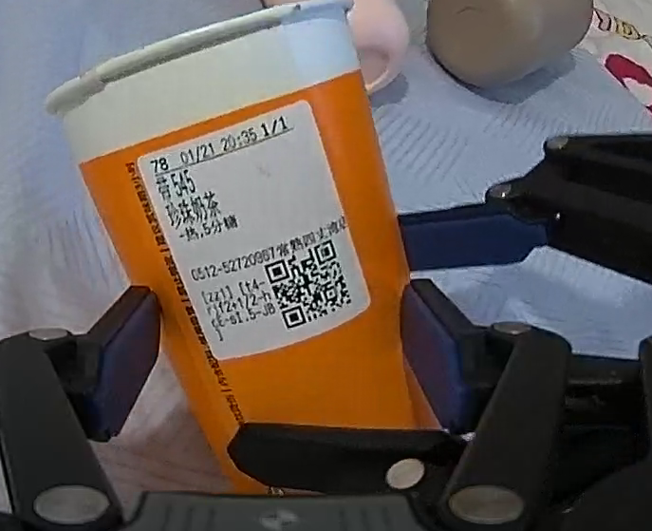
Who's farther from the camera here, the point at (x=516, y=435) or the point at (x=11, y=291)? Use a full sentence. Of the point at (x=516, y=435) and the point at (x=11, y=291), the one with the larger depth is the point at (x=11, y=291).
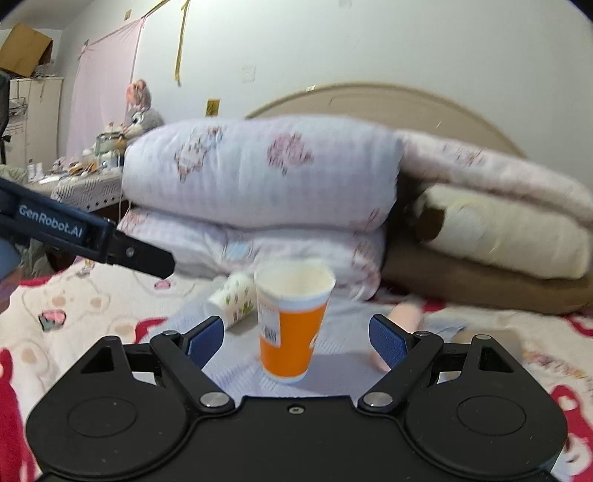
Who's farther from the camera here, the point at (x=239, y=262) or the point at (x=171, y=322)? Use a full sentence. Of the point at (x=239, y=262) and the point at (x=171, y=322), the one with the larger depth is the point at (x=239, y=262).
